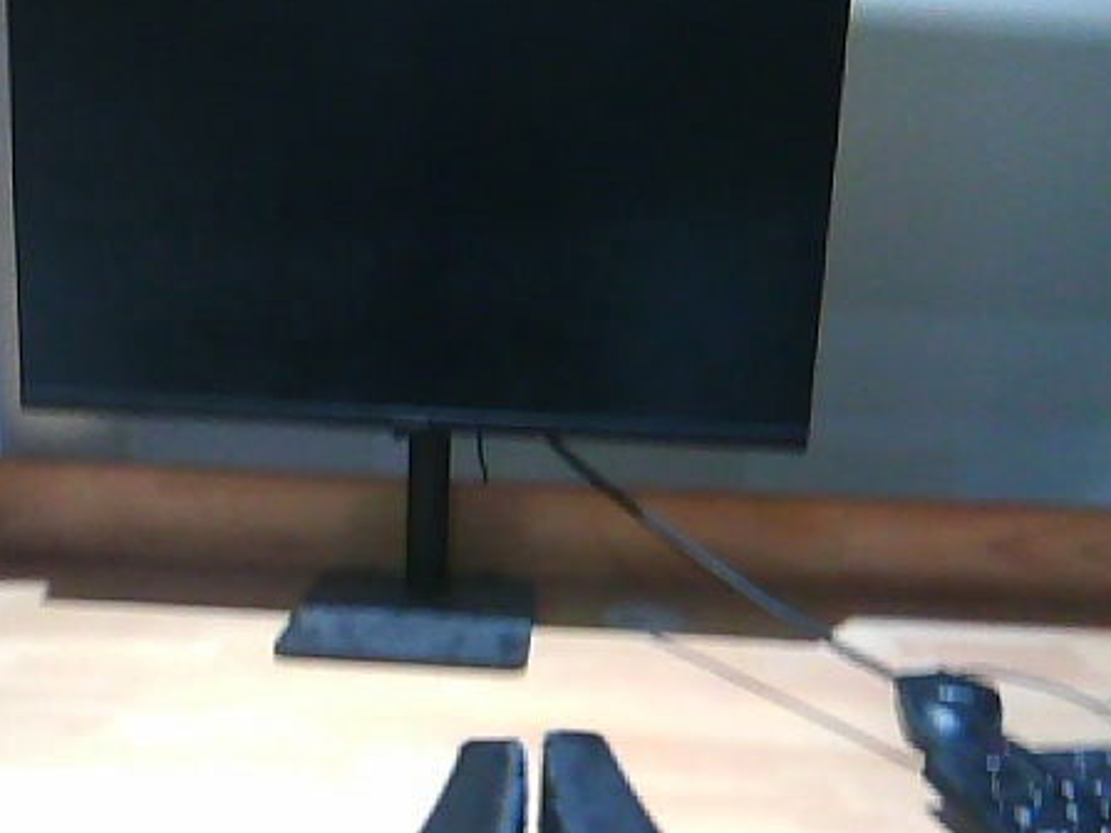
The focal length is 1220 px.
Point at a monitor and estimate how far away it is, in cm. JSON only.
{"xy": [432, 187], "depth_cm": 79.9}
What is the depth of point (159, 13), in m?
0.779
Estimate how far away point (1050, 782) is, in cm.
62.6
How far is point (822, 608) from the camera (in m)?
1.005
